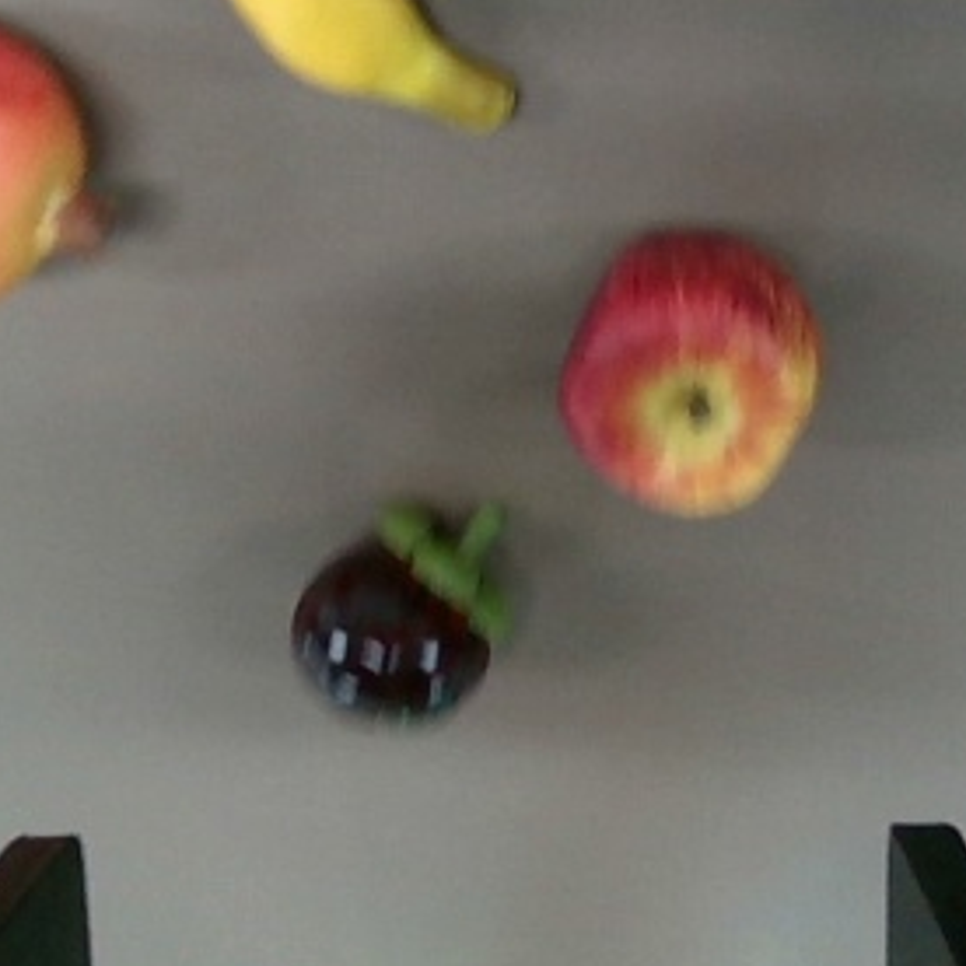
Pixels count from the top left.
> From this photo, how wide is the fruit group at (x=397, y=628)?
64 mm
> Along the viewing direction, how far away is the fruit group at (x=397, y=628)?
401 mm
